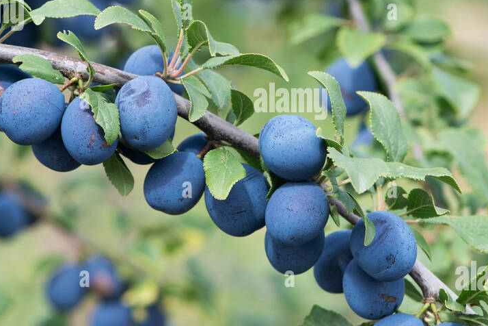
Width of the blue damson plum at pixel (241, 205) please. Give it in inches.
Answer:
1.1 inches
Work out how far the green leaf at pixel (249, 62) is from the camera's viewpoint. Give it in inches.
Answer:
19.8 inches
